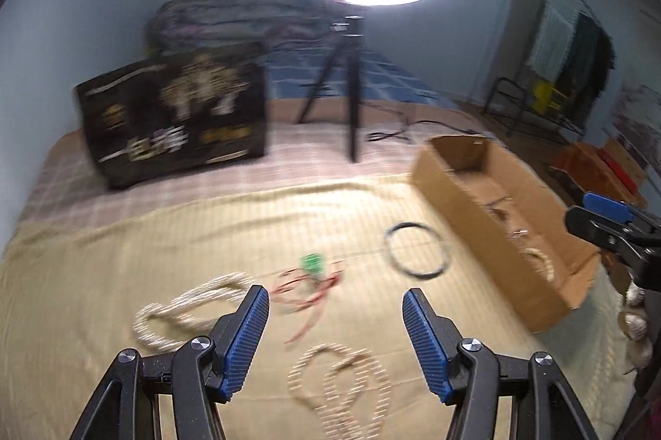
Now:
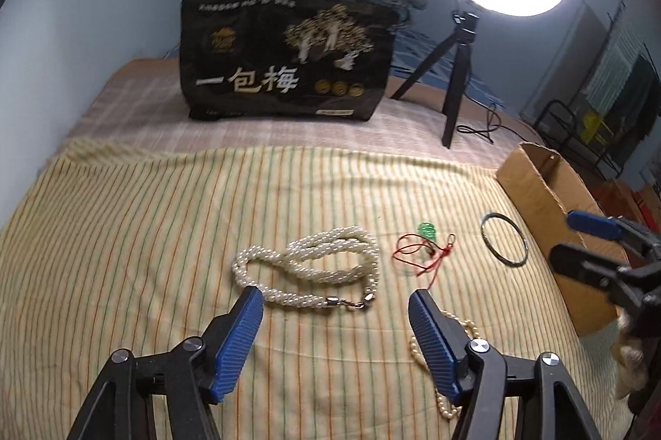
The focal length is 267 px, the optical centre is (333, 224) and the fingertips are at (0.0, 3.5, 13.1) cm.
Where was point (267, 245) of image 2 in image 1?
[161, 302]
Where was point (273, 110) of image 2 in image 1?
[172, 168]
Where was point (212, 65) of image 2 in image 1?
[110, 141]
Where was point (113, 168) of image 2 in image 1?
[52, 248]
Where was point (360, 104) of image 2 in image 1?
[250, 143]
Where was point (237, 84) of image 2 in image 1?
[133, 154]
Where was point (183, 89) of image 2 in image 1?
[97, 165]
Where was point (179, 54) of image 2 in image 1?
[85, 136]
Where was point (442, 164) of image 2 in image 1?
[338, 185]
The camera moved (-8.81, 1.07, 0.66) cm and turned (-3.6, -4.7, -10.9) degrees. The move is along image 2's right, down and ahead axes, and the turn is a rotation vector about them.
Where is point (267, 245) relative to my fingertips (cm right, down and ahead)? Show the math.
Match in image 1: (161, 302)
Lens distortion: too large to triangulate
Estimated depth ≈ 18.9 cm
Right of the camera = (x - centre x) · depth / focal length = (267 - 333) · 18.9 / 267 = -4.7 cm
Down from the camera = (y - centre y) · depth / focal length = (245 - 224) · 18.9 / 267 = 1.5 cm
Offset = (right, down, depth) - fingertips = (-4.7, 1.5, 18.9) - (0.0, 3.5, 13.1) = (-4.7, -2.0, 5.8) cm
Would the fingertips close on that exact spot? no
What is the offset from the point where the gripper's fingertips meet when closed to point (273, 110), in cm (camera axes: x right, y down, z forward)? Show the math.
Match in image 1: (172, 168)
Lens distortion: too large to triangulate
Estimated depth ≈ 27.9 cm
Right of the camera ≈ -6.8 cm
Down from the camera ≈ -13.0 cm
Offset = (right, down, depth) - fingertips = (-6.8, -13.0, 27.9) - (0.0, 3.5, 13.1) = (-6.8, -16.5, 14.8) cm
Would the fingertips close on that exact spot? no
